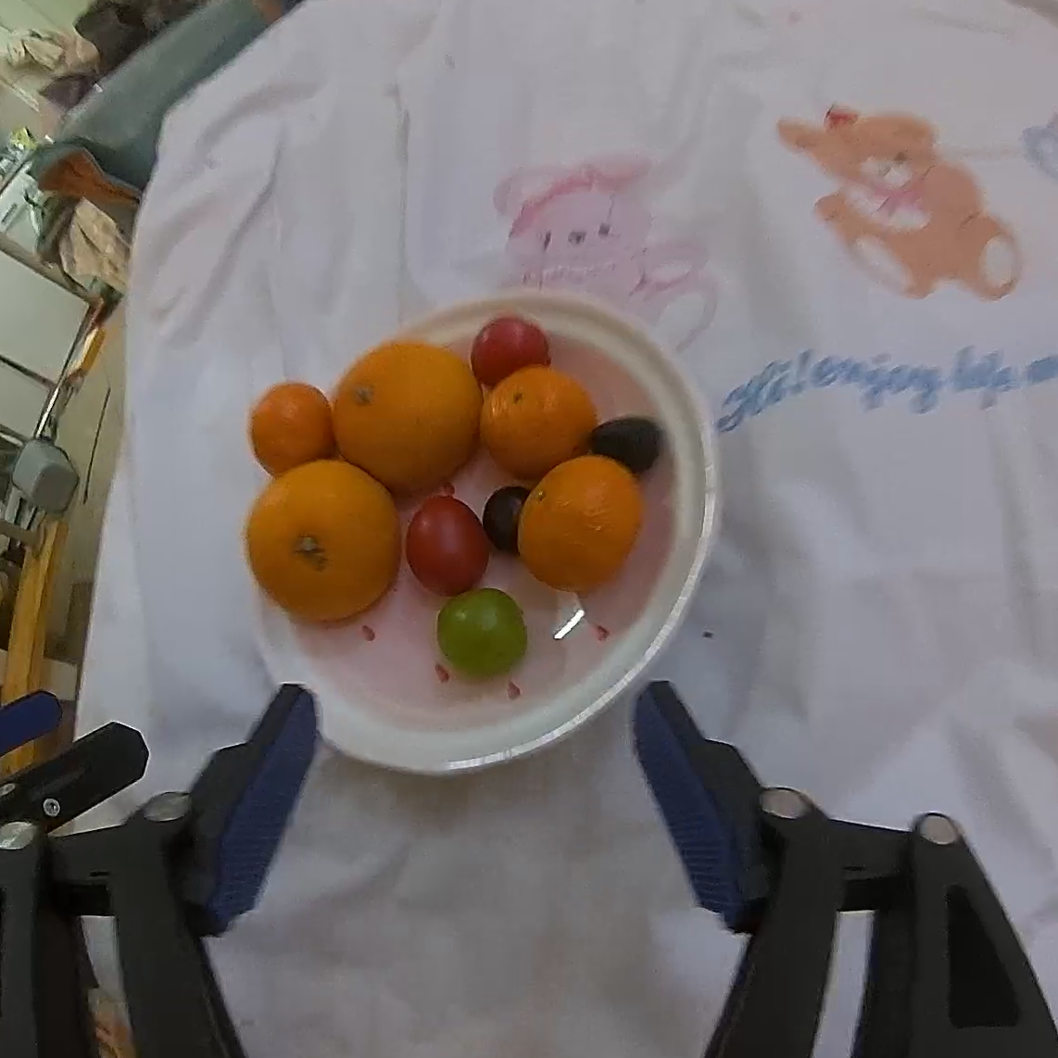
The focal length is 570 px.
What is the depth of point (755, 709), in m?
0.15
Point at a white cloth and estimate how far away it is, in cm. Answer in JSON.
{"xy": [963, 592], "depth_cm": 13.4}
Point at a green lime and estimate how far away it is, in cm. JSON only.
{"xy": [479, 630], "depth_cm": 18.9}
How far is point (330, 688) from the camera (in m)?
0.21
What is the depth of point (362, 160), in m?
0.34
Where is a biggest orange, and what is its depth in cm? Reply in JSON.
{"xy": [324, 525], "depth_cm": 20.0}
